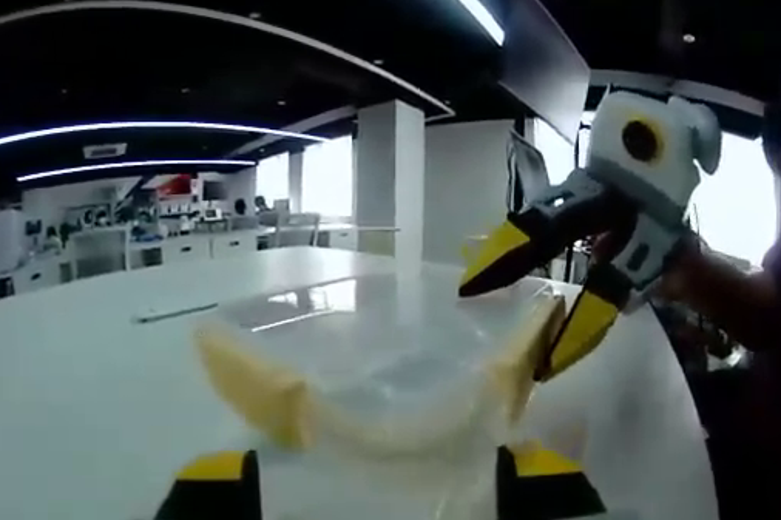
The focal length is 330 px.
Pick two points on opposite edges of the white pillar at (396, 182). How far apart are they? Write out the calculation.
Physical size ≈ 105.9 cm
Edges: (355, 182), (423, 182)
Size in pixels = 423 − 355 = 68 px
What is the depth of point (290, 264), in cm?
80.5
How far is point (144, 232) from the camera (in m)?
2.616
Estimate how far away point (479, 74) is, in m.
3.338
